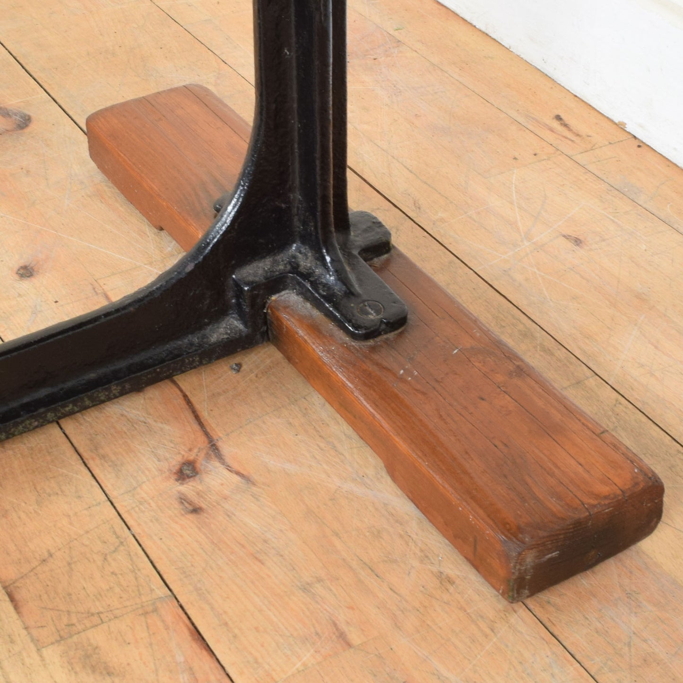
Input: How wide is the varnished wood foot at 411,376, so I know how far to open the claw?
Output: 9.4 centimetres.
Input: So how far away from us is the varnished wood foot at 411,376 in this picture?
Output: 95.1 centimetres.
